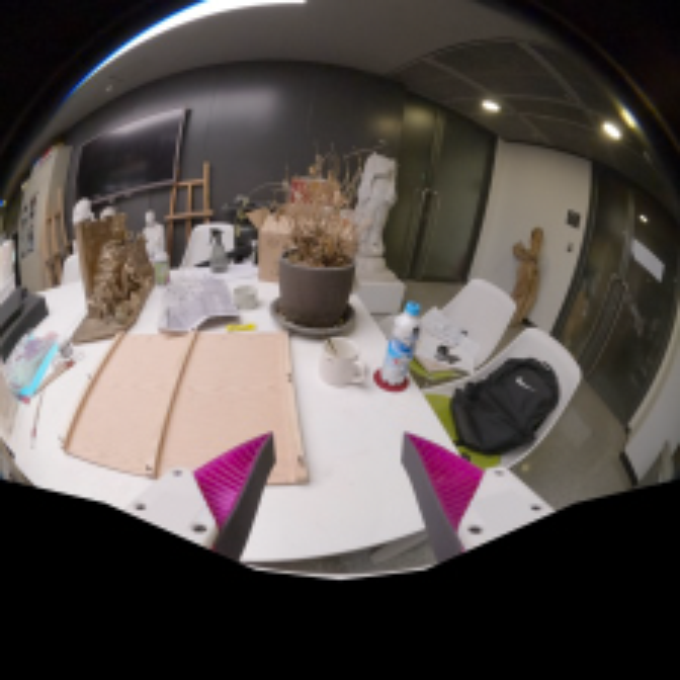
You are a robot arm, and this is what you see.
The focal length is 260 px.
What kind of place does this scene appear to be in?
It looks like an indoor art studio or meeting room with sculptures and easels around.
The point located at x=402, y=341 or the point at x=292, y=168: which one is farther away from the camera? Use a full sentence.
In this photo, of the point located at x=402, y=341 and the point at x=292, y=168, the more distant one is the point at x=292, y=168.
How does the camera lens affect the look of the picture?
It is a wide fisheye view that bends straight lines and leaves black areas around the edges.
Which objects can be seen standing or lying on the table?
A potted dried plant, a mug, a bottle, a wooden board, papers and a brown sculpture
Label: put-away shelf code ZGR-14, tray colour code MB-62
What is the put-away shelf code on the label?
ZGR-14
